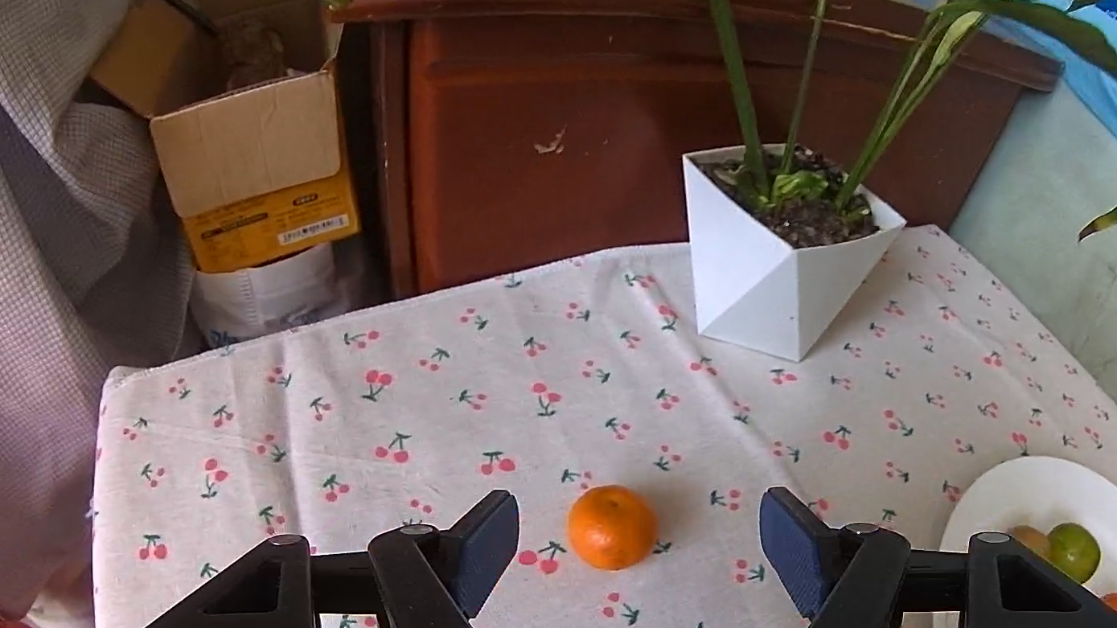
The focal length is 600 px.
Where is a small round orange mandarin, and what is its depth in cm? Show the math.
Pixel: (611, 526)
Edge pixels: (565, 528), (659, 528)
Size in pixels = 659 − 565 = 94 px
True size ≈ 3.3 cm
Depth = focal length × true size / size in pixels = 600 × 3.3 / 94 = 21.1 cm
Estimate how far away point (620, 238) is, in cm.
32.9
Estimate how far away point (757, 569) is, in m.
0.227
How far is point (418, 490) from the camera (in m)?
0.221
